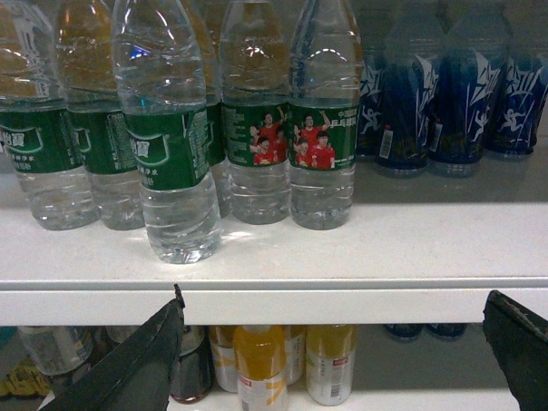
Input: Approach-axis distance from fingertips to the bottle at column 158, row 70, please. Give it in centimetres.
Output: About 18 cm along the axis.
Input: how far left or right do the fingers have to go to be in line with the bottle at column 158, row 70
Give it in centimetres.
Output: 10 cm to the left, roughly.
